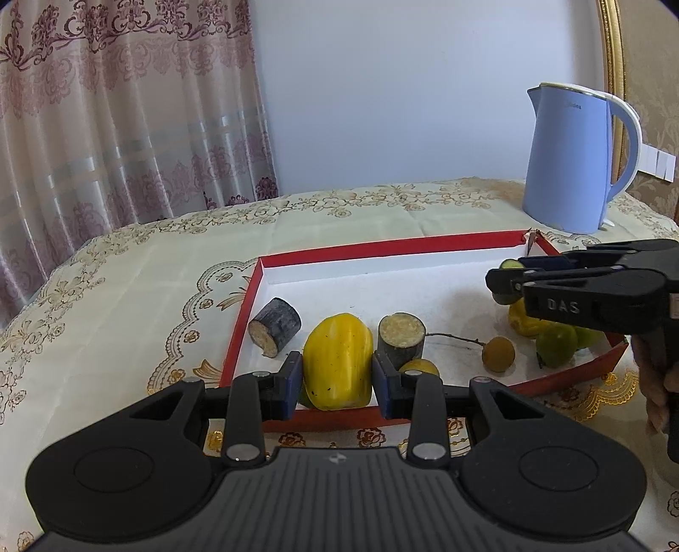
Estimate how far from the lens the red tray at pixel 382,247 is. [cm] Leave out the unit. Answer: 33.2
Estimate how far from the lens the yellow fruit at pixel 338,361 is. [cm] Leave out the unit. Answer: 14.2
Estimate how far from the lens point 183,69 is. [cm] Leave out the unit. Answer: 78.1
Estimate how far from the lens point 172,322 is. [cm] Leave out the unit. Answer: 30.8
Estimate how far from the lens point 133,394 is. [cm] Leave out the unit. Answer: 22.6
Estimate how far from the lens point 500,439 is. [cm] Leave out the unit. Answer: 5.8
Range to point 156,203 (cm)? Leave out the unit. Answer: 83.1
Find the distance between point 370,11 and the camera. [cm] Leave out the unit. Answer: 79.0
